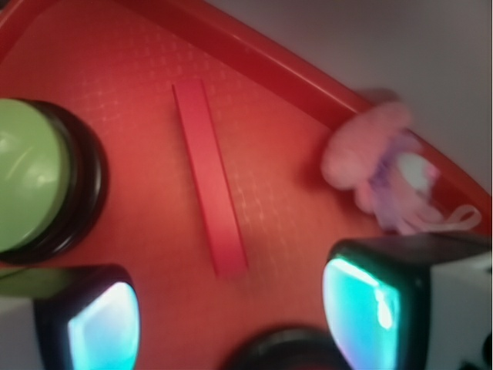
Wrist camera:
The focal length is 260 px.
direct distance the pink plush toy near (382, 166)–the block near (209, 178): 0.087m
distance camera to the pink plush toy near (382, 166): 0.125m
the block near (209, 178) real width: 0.013m
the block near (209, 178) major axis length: 0.088m
